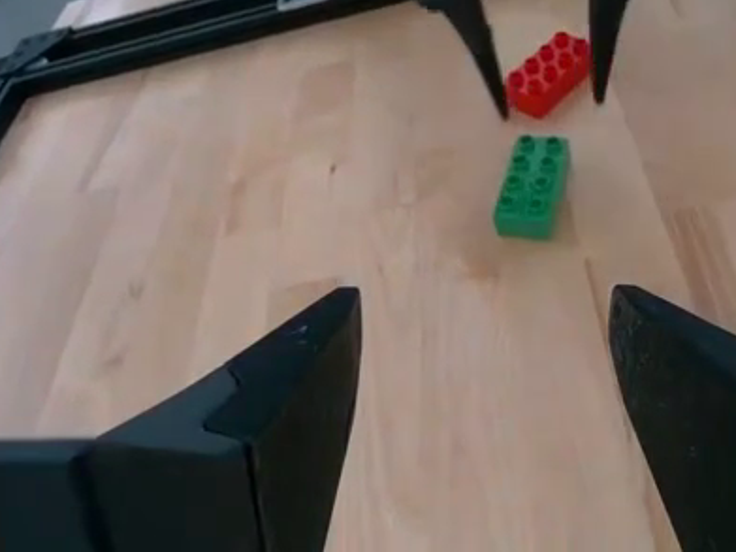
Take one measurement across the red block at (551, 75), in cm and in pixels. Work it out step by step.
Actual span ≈ 3.5 cm
Edge pixels: (533, 55), (567, 93)
Apparent span = √((567 − 533)² + (93 − 55)²) = 51 px
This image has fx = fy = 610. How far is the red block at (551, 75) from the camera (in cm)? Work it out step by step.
Distance from the camera = focal length × actual span / apparent span = 610 × 3.5 / 51 = 41.9 cm
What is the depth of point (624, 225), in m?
0.34
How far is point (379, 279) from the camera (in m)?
0.36
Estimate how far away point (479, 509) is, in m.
0.27
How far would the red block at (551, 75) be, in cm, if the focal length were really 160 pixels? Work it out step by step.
Distance from the camera = focal length × actual span / apparent span = 160 × 3.5 / 51 = 11.0 cm
